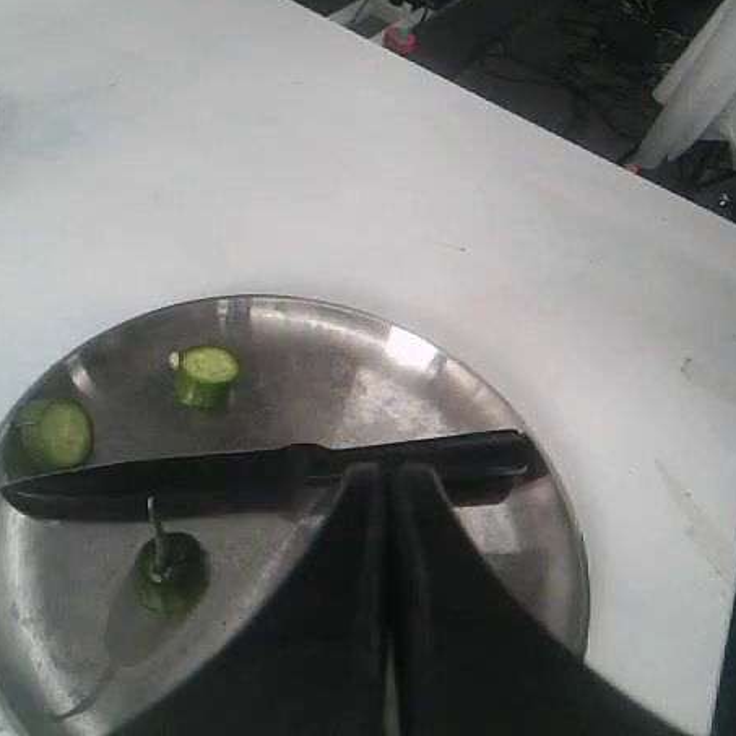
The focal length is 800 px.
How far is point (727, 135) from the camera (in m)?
2.15
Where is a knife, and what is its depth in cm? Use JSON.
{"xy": [481, 467], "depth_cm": 39.3}
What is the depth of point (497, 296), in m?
0.51
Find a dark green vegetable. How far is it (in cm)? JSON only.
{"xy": [171, 572], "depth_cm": 31.6}
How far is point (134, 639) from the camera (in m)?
0.30
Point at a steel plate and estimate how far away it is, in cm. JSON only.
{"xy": [62, 637], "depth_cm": 29.4}
